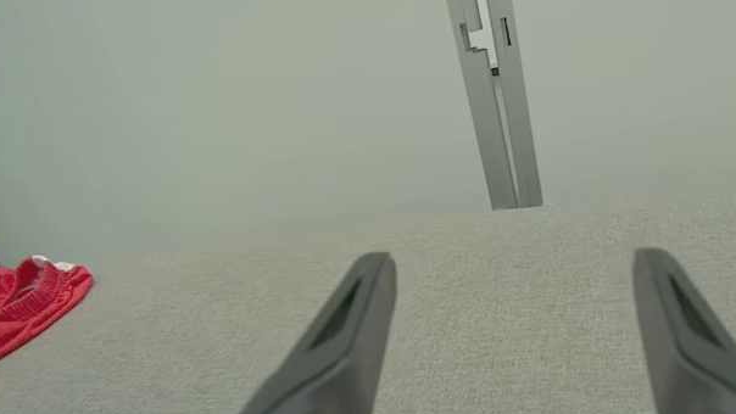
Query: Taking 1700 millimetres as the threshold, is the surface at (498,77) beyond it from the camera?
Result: Nope
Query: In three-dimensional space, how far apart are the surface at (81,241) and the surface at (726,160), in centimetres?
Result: 110.1 centimetres
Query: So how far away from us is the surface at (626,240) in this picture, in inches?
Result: 16.1 inches
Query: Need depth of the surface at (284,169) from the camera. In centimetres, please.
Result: 97.4 centimetres
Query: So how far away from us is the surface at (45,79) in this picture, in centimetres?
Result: 106.8 centimetres
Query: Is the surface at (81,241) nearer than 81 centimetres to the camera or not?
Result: Nope
